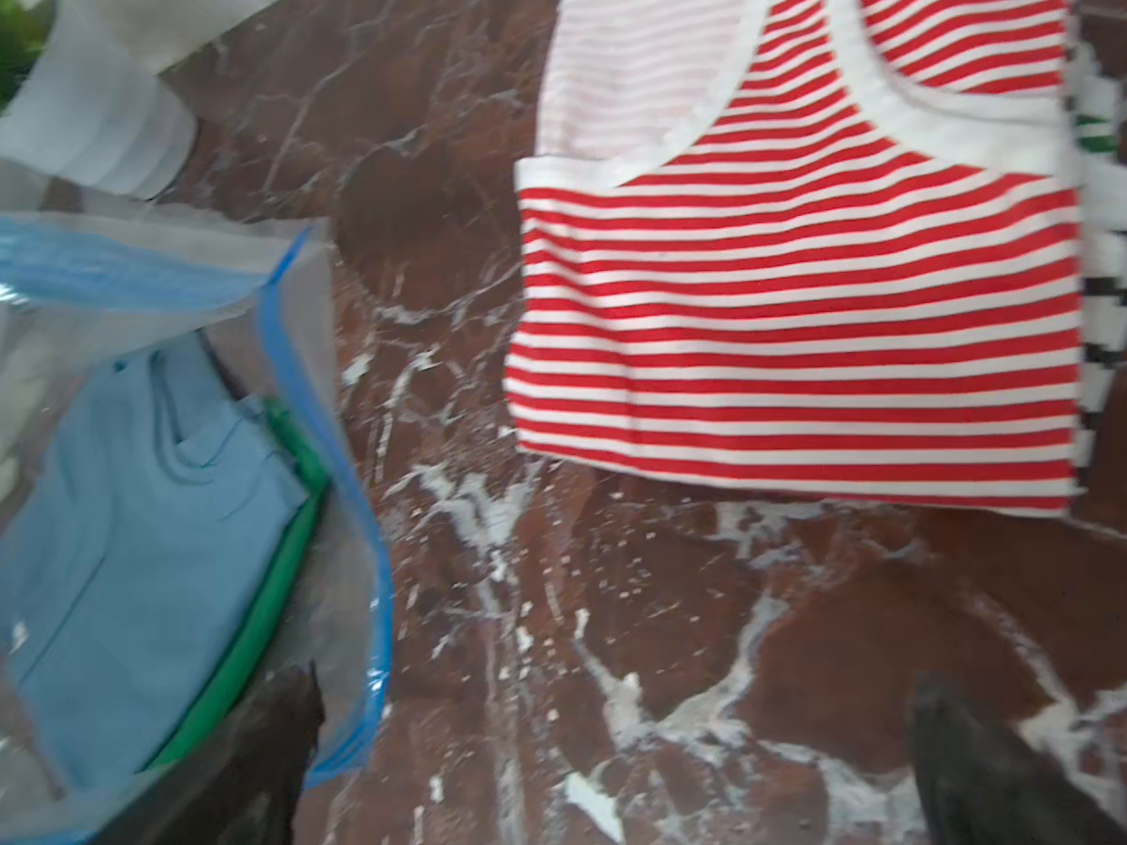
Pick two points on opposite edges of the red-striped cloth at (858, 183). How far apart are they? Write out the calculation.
Physical span ≈ 19.5 cm
Opposite edges: (520, 162), (1077, 197)
Span in pixels = sqrt((1077 - 520)^2 + (197 - 162)^2) = 558 px
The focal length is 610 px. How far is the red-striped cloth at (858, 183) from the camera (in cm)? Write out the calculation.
Depth = focal length * physical span / span in pixels = 610 * 19.5 / 558 = 21.3 cm
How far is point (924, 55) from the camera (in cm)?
22.4
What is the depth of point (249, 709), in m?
0.082
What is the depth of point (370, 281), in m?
0.381
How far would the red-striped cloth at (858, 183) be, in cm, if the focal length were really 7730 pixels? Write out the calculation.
Depth = focal length * physical span / span in pixels = 7730 * 19.5 / 558 = 270.1 cm
